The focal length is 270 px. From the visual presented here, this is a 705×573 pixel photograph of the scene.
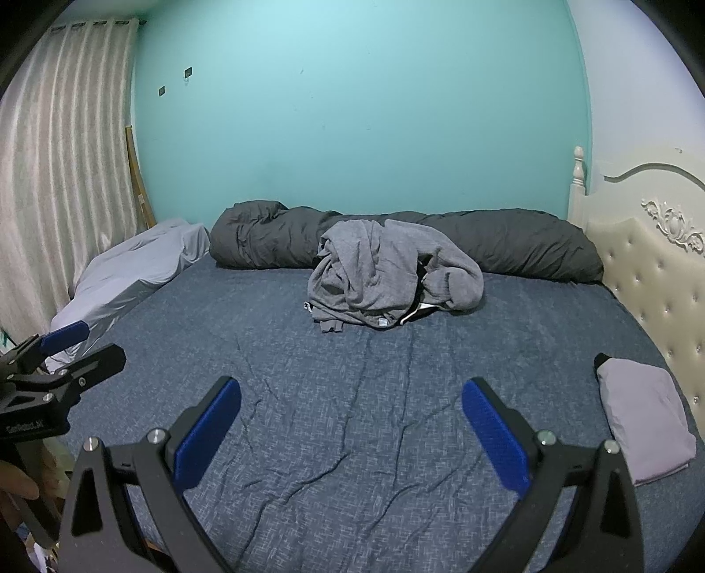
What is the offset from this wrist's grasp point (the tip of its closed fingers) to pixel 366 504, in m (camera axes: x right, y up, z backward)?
(0.023, -0.303, -0.228)

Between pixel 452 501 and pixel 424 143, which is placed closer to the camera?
pixel 452 501

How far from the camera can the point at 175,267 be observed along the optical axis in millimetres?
1129

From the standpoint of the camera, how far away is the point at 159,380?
0.578 meters

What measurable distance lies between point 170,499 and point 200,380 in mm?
664

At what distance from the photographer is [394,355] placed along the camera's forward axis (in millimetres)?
656

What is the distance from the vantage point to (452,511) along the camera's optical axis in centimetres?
31.9

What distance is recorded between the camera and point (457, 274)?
30.37 inches

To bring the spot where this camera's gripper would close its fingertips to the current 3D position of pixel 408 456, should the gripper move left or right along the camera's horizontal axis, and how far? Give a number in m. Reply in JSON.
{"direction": "right", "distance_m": 0.103}

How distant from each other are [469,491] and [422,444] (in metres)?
0.135

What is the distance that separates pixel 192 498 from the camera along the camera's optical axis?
1.086ft

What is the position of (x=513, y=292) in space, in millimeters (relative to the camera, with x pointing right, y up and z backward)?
(576, 26, -843)

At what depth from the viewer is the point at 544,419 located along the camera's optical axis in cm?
42.8

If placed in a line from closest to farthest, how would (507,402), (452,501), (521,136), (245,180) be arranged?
(452,501)
(507,402)
(521,136)
(245,180)

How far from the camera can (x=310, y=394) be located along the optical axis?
1.861 ft

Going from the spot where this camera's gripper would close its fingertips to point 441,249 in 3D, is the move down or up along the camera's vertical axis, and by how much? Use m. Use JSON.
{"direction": "up", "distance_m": 0.203}

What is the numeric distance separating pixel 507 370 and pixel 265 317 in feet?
2.331

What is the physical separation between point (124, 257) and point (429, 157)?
165.7 centimetres

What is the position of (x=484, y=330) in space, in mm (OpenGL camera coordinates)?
(377, -87, -703)

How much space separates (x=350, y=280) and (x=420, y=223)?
1.595 feet

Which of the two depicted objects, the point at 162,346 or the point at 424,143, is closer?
the point at 162,346

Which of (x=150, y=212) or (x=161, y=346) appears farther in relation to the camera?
(x=150, y=212)

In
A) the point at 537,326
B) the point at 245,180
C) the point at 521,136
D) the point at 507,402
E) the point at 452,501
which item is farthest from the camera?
the point at 245,180

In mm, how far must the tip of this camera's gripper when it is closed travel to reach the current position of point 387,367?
518

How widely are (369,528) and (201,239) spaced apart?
1519 mm

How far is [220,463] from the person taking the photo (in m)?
0.412

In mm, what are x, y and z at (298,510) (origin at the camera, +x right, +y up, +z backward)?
(-88, -351, -347)
